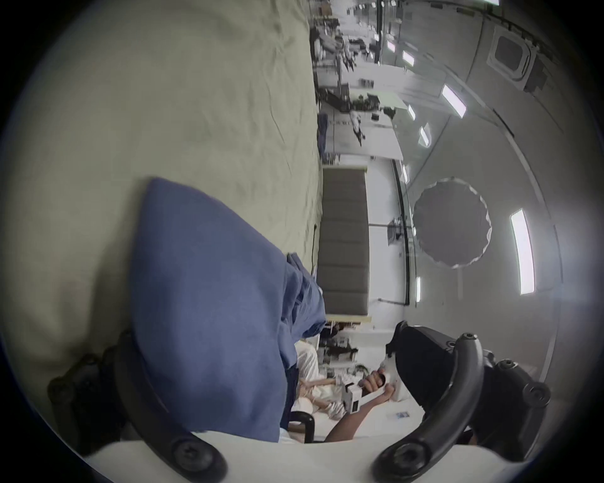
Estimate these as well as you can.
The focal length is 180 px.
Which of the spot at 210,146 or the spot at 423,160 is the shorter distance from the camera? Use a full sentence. Between the spot at 210,146 and the spot at 423,160, the one closer to the camera is the spot at 210,146.
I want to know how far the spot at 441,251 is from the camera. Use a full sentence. The spot at 441,251 lies at roughly 4.3 feet from the camera.
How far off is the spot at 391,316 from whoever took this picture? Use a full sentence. Looking through the camera, the spot at 391,316 is about 16.6 feet away.
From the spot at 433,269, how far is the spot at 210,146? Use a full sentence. Taking depth into account, the spot at 433,269 and the spot at 210,146 are 21.8 feet apart.
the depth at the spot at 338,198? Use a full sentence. Measured from the camera, the spot at 338,198 is 4.2 feet away.
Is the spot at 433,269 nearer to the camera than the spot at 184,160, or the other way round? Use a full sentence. In this photo, of the spot at 184,160 and the spot at 433,269, the one closer to the camera is the spot at 184,160.
